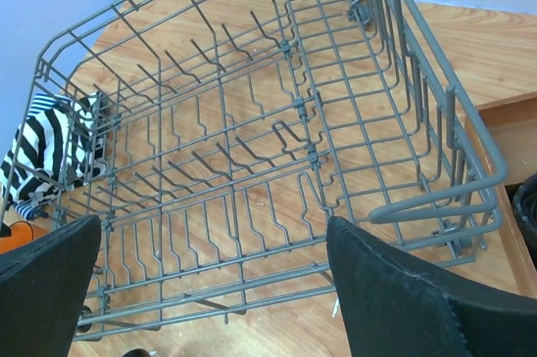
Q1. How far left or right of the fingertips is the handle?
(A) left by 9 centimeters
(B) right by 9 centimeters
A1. A

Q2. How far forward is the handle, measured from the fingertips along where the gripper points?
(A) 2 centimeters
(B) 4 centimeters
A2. B

